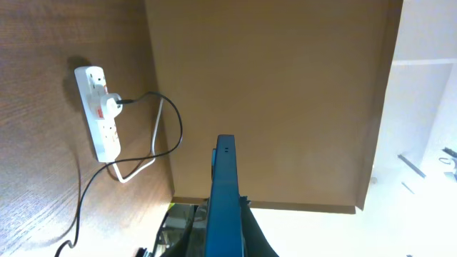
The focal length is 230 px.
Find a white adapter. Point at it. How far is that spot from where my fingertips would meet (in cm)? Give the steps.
Where the fingertips would meet: at (226, 211), depth ≈ 9.5 cm
White adapter: at (102, 109), depth ≈ 44.9 cm
Ahead = object depth − fingertip depth = 44.9 − 9.5 = 35.4 cm
Right of the fingertips ≈ -24.5 cm
Down from the fingertips ≈ -7.2 cm
Total distance = √(ahead² + right² + down²) = √(35.4² + (-24.5)² + (-7.2)²) = 43.6 cm
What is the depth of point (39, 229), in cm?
36.4
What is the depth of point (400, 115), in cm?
221.6
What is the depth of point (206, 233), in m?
0.068
